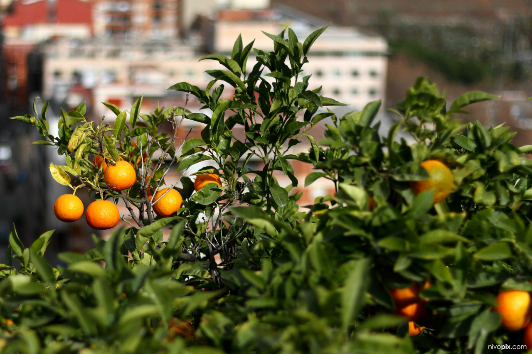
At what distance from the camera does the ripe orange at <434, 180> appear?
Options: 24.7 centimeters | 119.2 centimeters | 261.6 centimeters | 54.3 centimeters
119.2 centimeters
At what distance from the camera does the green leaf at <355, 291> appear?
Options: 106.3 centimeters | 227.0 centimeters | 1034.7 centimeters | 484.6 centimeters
106.3 centimeters
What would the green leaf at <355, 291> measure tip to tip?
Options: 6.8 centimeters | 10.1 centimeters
10.1 centimeters
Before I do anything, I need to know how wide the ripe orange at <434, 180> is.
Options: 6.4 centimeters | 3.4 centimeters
6.4 centimeters
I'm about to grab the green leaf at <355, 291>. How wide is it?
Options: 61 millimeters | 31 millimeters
31 millimeters
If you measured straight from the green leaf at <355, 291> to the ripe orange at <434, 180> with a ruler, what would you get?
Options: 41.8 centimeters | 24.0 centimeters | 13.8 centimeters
24.0 centimeters
